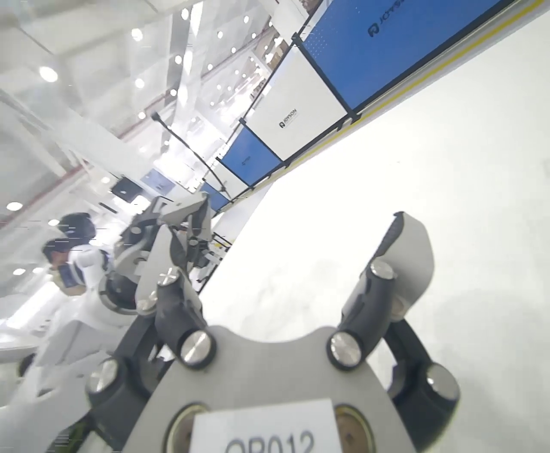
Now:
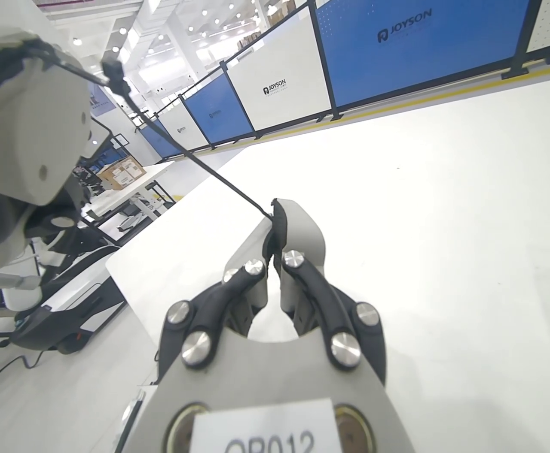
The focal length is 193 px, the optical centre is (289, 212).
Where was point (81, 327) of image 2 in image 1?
hidden
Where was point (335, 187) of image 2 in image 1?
[352, 194]
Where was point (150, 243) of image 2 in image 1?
[222, 283]
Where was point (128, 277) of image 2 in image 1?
[213, 313]
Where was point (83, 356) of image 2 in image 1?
hidden
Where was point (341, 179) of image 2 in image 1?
[355, 184]
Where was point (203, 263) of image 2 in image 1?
[261, 289]
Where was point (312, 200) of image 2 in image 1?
[334, 212]
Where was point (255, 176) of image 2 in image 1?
[286, 204]
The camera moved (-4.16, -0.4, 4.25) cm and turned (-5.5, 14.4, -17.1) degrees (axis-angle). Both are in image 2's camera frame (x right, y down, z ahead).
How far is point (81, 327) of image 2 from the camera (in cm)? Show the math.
Match in image 1: hidden, so can't triangulate
Depth by eye ≈ 127.7 cm
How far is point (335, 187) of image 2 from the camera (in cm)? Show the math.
Match in image 1: (352, 194)
Lens distortion: small
Corrected for the turn = (352, 194) rotated by (5.5, -14.4, 17.1) degrees = (307, 188)
Disparity in x = 307 - 335 = -28 px
Pixels from centre = 307 - 289 = 18 px
Depth = (focal length × move right - pixels from centre × move ahead) / disparity = (193 × (-4.16) - 18 × 4.25) / (-28) = (-802.88 - 76.5) / (-28) = -879.38 / (-28) = 31.4 cm
